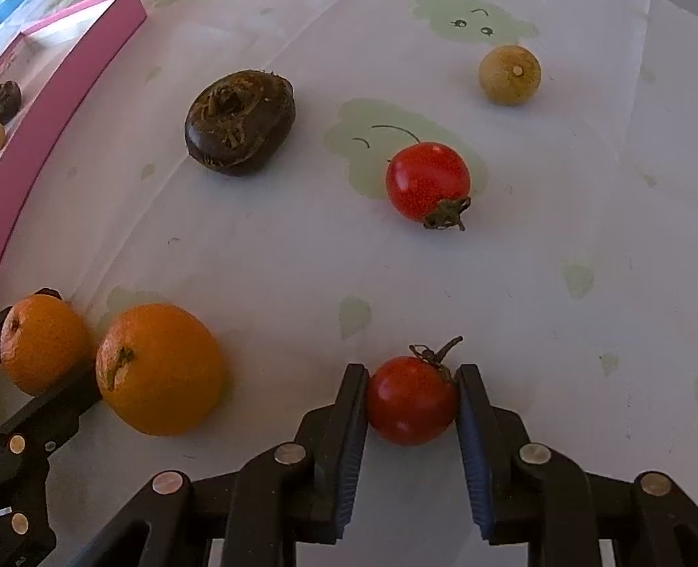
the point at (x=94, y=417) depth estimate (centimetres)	13
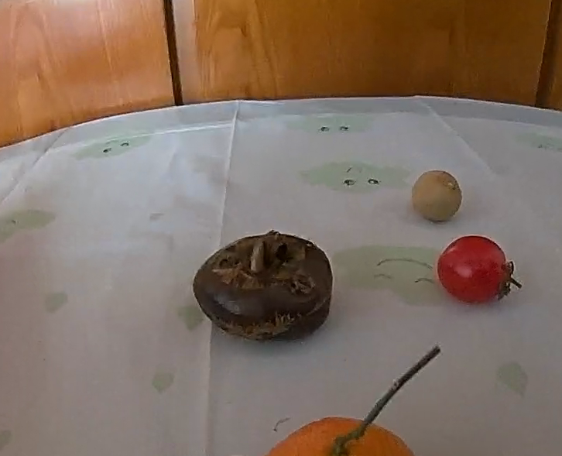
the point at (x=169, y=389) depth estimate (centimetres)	14
